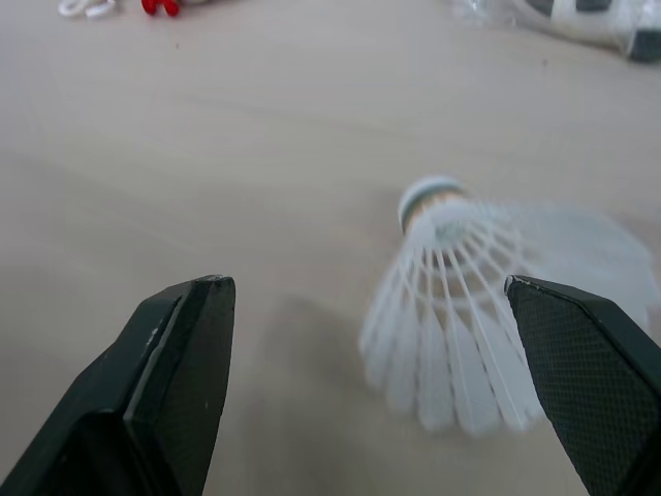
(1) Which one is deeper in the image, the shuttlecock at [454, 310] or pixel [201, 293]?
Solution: The shuttlecock at [454, 310]
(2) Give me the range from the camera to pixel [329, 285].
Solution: 12.8 cm
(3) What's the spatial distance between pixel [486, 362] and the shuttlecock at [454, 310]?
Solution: 1.7 cm
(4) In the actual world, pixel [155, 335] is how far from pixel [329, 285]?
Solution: 6.9 cm
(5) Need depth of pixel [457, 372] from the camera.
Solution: 11.2 cm
